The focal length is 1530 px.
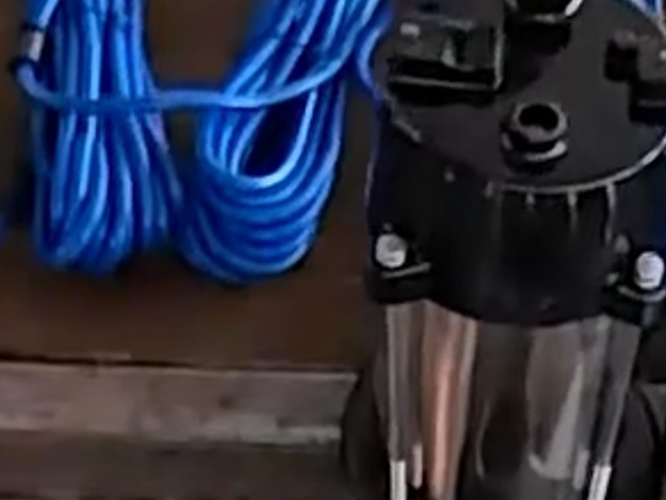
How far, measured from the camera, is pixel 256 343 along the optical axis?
0.667m

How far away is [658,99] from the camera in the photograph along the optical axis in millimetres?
420

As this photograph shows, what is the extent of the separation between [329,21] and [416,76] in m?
0.303

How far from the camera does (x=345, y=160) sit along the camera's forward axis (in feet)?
2.310

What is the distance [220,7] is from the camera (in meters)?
0.859

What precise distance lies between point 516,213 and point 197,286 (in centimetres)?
28.7

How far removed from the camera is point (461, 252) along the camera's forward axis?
438 mm

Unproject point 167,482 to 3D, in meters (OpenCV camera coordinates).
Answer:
(-0.070, 0.099, 0.661)

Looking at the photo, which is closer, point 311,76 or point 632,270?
point 632,270

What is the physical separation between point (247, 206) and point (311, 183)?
0.133 ft

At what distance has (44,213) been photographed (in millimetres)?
664

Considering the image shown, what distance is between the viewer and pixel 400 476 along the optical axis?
54.6 cm

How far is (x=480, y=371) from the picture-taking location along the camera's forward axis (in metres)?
0.557

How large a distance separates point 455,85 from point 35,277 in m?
0.299

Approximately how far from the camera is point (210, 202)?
647 millimetres

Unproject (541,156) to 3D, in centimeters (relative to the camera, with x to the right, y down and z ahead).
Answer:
(5.7, -2.6, 41.6)

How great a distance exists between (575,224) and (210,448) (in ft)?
0.871

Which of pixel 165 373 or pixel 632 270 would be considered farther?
pixel 165 373

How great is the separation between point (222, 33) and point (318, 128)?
0.189 meters

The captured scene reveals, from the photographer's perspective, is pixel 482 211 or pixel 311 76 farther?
pixel 311 76

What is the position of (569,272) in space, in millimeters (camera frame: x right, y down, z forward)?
(67, 6, 433)
